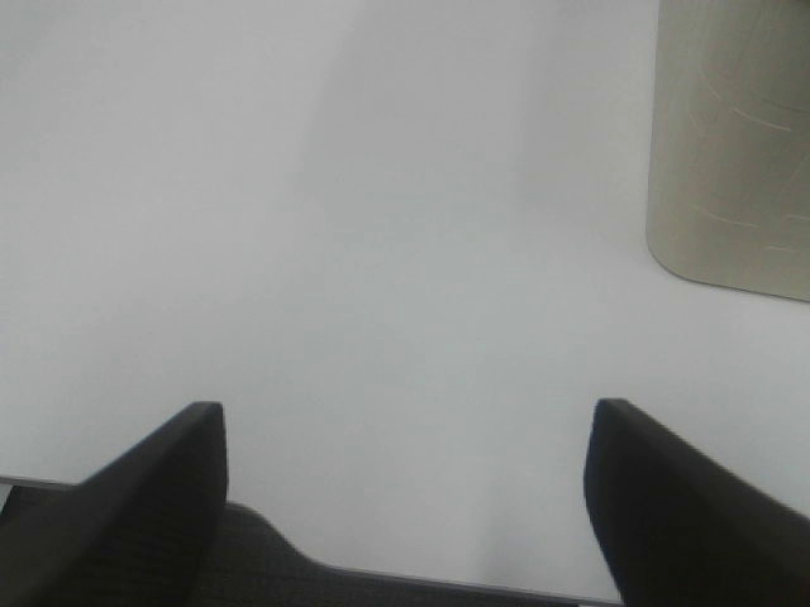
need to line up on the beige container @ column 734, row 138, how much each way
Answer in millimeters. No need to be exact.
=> I'd say 157 mm to the right and 28 mm up.
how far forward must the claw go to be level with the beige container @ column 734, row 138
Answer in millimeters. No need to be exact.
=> 197 mm.
